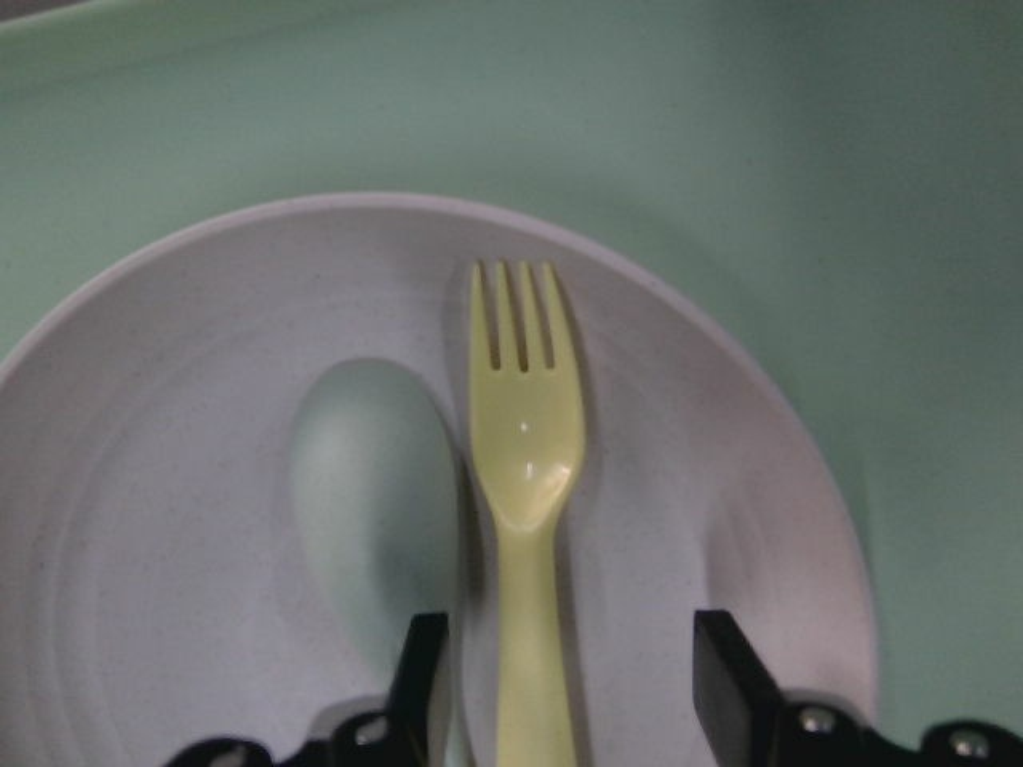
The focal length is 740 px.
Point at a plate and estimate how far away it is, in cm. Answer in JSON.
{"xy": [162, 526], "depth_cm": 16.8}
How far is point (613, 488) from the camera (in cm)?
16.7
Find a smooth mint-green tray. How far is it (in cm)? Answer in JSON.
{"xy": [800, 174], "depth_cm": 16.5}
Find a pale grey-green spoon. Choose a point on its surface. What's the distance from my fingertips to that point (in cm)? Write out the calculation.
Where the fingertips would meet: pixel (569, 653), depth ≈ 16.0 cm
Pale grey-green spoon: pixel (376, 478), depth ≈ 15.9 cm
Ahead = object depth − fingertip depth = 15.9 − 16.0 = -0.1 cm
Right of the fingertips ≈ -4.1 cm
Down from the fingertips ≈ -3.8 cm
Distance = √(ahead² + right² + down²) = √((-0.1)² + (-4.1)² + (-3.8)²) = 5.6 cm
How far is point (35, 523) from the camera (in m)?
0.161
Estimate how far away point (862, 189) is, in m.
0.165
